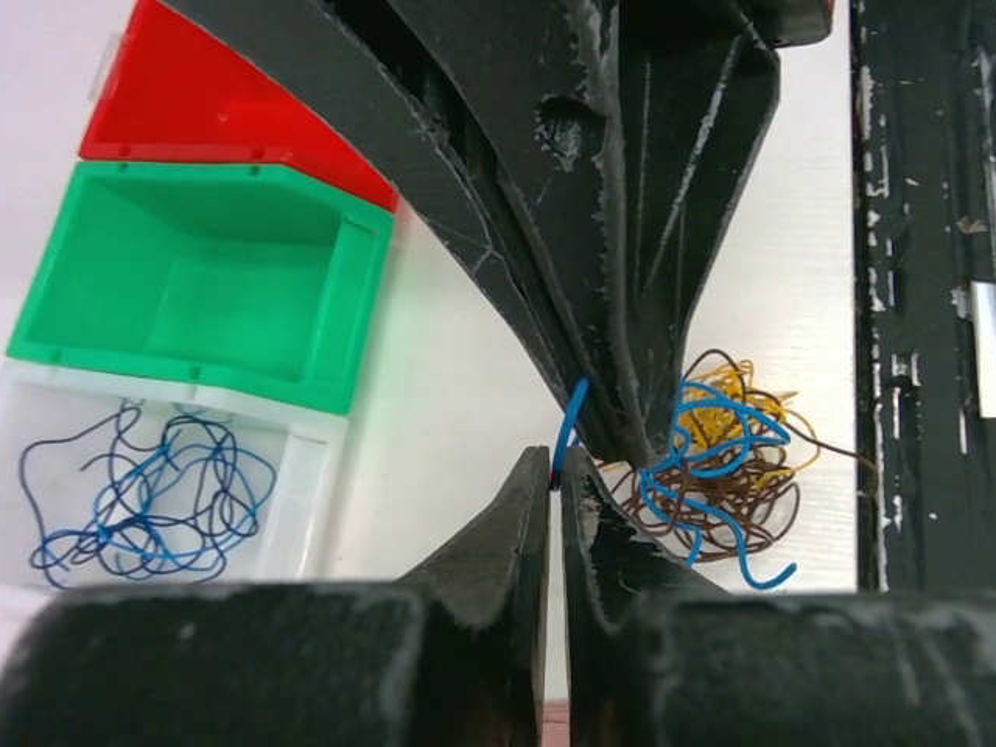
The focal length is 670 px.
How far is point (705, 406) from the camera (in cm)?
33.7
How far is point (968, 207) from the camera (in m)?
0.345
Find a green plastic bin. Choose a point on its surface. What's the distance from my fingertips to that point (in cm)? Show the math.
Where the fingertips would meet: at (555, 460), depth ≈ 14.9 cm
Green plastic bin: at (207, 280), depth ≈ 43.7 cm
Forward = object depth - fingertip depth = 43.7 - 14.9 = 28.8 cm
Right of the fingertips ≈ -23.1 cm
Down from the fingertips ≈ -8.1 cm
Total distance = √(forward² + right² + down²) = √(28.8² + (-23.1)² + (-8.1)²) = 37.8 cm
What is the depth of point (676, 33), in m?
0.103
